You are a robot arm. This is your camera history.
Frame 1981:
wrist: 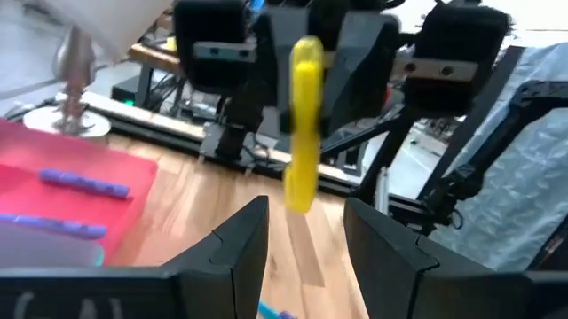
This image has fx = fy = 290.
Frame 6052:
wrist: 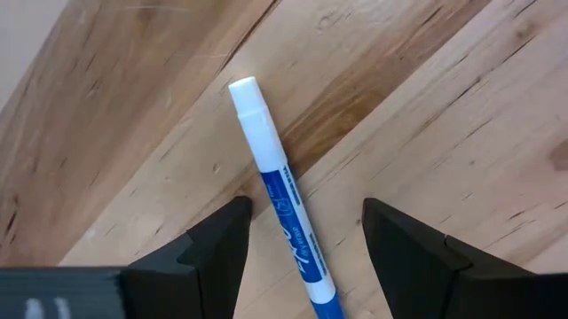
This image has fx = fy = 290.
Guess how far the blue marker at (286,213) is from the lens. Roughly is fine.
About 0.08 m from the camera.
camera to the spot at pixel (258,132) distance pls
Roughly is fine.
It's 0.07 m away.
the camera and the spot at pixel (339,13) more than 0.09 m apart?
no
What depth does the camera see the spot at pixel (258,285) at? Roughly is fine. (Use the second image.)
Roughly 0.10 m from the viewpoint.
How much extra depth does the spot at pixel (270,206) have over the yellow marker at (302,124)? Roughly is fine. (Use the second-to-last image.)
0.46 m more distance.
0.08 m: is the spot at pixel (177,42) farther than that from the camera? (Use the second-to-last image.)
yes
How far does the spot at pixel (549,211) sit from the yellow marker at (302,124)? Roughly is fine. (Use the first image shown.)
2.29 m
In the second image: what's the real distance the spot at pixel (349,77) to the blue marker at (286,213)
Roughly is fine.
Approximately 0.04 m.
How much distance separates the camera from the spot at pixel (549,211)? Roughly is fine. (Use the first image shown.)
Roughly 1.73 m from the viewpoint.
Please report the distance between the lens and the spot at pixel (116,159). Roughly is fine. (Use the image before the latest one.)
0.43 m from the camera.
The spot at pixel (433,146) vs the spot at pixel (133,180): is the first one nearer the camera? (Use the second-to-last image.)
no
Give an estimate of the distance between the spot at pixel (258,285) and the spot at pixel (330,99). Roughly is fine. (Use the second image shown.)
The distance is about 0.07 m.
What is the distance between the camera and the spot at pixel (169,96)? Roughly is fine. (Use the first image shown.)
Roughly 2.28 m.
